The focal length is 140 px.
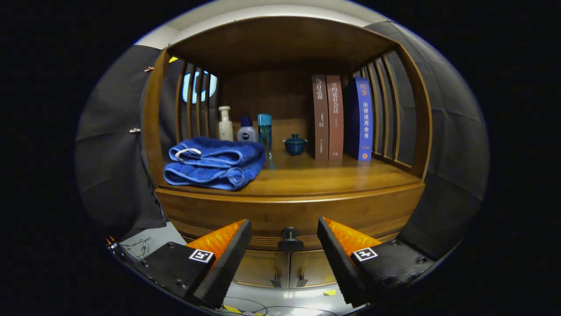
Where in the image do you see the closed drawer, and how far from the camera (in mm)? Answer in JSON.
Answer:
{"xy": [289, 212], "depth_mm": 189}

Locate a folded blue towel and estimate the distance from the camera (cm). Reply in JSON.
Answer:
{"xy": [214, 162], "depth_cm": 21.8}

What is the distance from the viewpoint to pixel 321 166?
1.030ft

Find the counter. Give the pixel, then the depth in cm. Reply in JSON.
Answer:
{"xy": [333, 178], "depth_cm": 24.2}

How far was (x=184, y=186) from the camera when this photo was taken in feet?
0.685

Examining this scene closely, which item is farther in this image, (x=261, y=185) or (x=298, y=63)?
(x=298, y=63)

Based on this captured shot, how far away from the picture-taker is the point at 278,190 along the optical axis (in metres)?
0.209

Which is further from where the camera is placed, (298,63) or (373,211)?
(298,63)

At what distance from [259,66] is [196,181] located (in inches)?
18.80

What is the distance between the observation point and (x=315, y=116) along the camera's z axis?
1.131ft

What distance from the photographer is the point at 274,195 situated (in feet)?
0.645

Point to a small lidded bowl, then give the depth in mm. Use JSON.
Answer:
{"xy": [294, 145], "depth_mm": 398}

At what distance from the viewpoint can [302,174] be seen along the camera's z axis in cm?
26.8

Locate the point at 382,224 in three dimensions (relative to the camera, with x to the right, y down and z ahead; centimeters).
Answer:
(18.4, 13.0, 19.6)

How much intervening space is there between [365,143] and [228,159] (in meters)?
0.330

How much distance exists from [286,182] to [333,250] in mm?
161

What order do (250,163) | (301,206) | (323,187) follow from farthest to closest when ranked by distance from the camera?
(250,163) > (323,187) > (301,206)

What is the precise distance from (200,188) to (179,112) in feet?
0.765

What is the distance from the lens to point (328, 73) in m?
0.435

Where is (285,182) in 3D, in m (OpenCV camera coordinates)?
(0.002, 0.036, 0.235)

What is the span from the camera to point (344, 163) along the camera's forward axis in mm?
326
